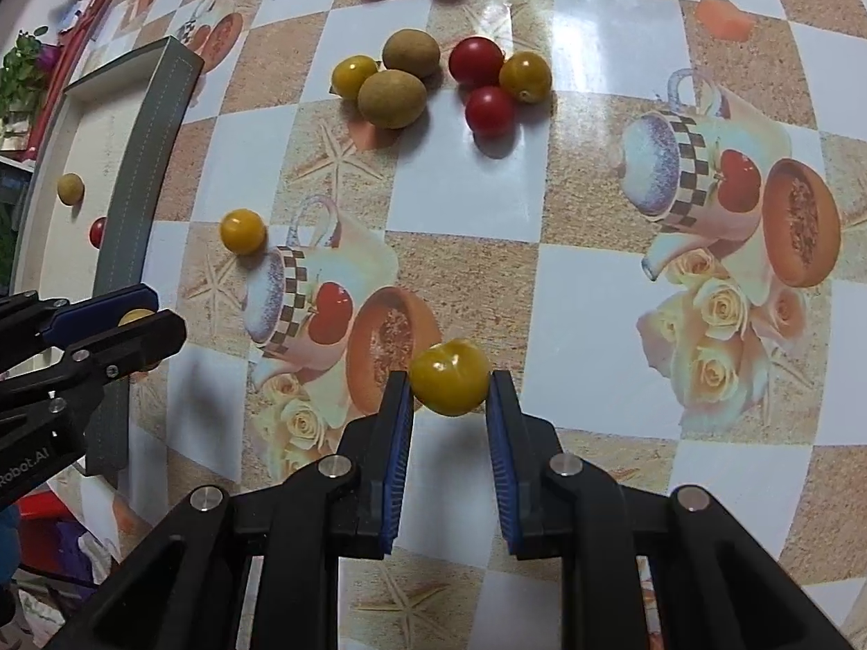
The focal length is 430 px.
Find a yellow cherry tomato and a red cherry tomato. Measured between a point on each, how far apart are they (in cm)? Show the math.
Yellow cherry tomato: at (448, 375), depth: about 10.9 cm
Red cherry tomato: at (475, 59), depth: about 15.4 cm
Gap in the image plane: about 11.3 cm
Depth gap = 15.4 - 10.9 = 4.5 cm
Straight-line distance = sqrt(gap in the image plane^2 + depth gap^2) = sqrt(11.3^2 + 4.5^2) = 12.2 cm
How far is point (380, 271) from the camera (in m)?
0.17
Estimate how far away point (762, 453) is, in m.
0.12
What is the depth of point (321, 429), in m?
0.17
